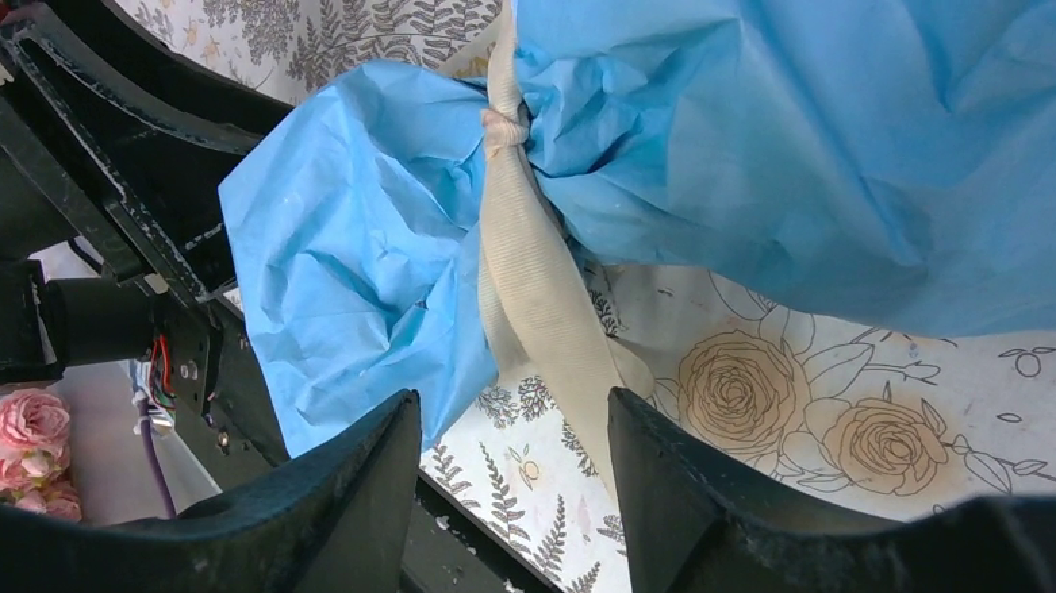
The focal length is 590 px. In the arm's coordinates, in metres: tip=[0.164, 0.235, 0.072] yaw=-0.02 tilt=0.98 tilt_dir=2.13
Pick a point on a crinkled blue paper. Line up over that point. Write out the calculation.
Crinkled blue paper: at (824, 147)
Going straight down, the gripper lands at: (573, 386)
Gap right in the picture ≈ 0.071 m
Gap up in the picture ≈ 0.053 m
Picture right, in the arm's axes = (cos(yaw), sin(yaw)) = (cos(-0.02), sin(-0.02)) = (1.000, -0.020)
Picture up, in the arm's axes = (-sin(yaw), cos(yaw)) = (0.020, 1.000)
Move = gap right × picture right + gap up × picture up = 0.071 × (1.000, -0.020) + 0.053 × (0.020, 1.000) = (0.072, 0.052) m
New position = tip + move = (0.164, 0.235) + (0.072, 0.052) = (0.236, 0.287) m
Distance to move = √(0.072² + 0.052²) = 0.089 m
Lined up to begin with (within 0.02 m)? 0.089 ≥ 0.02, so no
